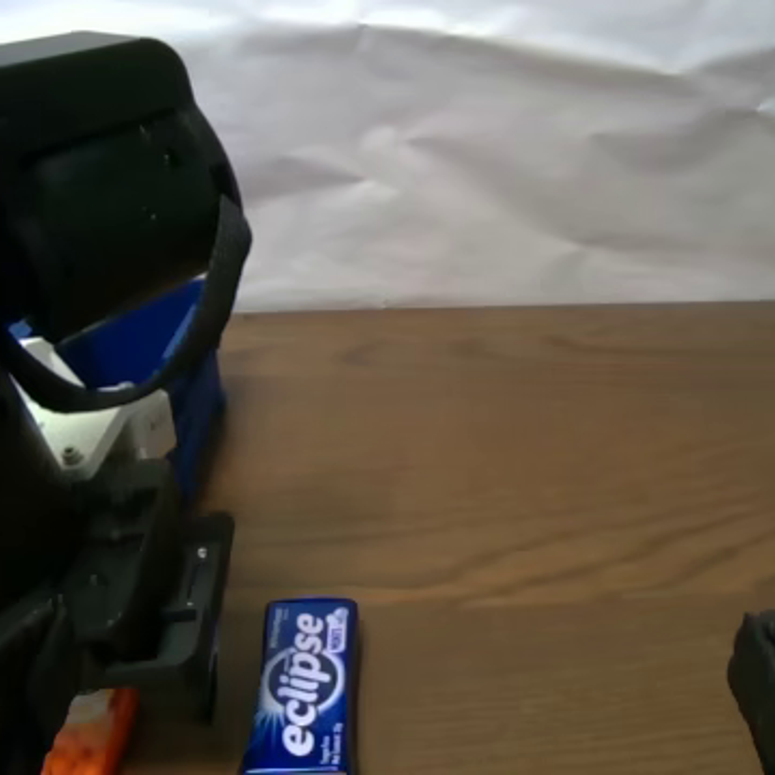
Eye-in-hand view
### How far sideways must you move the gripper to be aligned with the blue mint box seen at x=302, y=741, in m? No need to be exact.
Left: 0.04 m

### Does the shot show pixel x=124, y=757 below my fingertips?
Yes

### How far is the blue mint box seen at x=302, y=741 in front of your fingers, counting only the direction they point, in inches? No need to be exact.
3 in

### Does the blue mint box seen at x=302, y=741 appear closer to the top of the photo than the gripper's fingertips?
No

